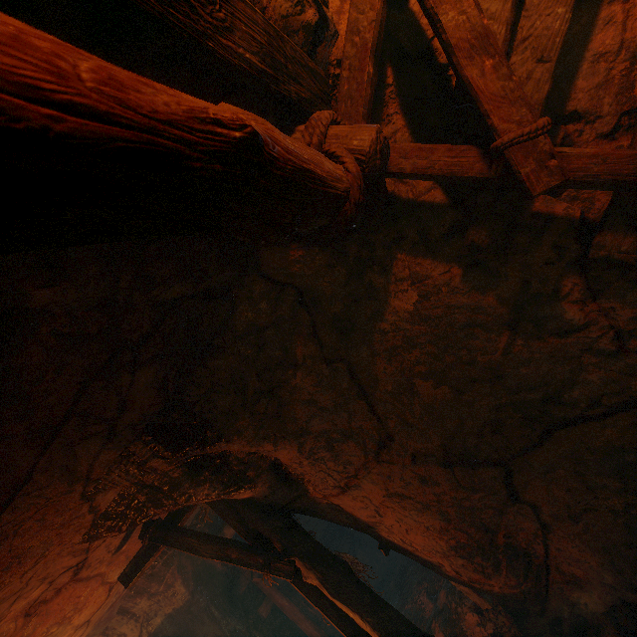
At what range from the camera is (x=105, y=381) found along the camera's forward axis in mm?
2059

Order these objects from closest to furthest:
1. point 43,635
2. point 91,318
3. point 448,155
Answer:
point 91,318 → point 448,155 → point 43,635

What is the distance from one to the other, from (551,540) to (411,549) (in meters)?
1.36

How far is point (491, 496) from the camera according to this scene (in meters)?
3.05

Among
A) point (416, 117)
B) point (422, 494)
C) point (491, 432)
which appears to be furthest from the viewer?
point (422, 494)

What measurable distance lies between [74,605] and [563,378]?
5.65 m

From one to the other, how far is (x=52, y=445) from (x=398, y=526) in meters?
3.15

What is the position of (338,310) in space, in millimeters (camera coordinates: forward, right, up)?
(2879, 184, 76)

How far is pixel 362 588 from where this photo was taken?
3652mm

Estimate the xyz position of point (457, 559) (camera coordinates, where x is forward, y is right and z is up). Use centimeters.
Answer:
(327, 142, -248)

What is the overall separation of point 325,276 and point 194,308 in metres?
1.08

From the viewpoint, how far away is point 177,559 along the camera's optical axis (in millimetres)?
6488

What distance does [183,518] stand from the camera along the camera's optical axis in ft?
13.1

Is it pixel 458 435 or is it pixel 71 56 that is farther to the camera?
pixel 458 435

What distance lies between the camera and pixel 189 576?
669cm

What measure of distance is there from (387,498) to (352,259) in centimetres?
245

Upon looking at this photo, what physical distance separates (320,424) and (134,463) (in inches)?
68.6

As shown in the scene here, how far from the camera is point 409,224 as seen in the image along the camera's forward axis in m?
2.52

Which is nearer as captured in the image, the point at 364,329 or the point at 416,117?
the point at 416,117

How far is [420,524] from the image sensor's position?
3.21 metres

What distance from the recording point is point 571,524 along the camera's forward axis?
9.46ft

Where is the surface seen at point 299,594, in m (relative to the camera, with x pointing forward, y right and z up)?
(7.85, -0.48, -6.81)

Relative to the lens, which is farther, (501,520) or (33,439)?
(501,520)
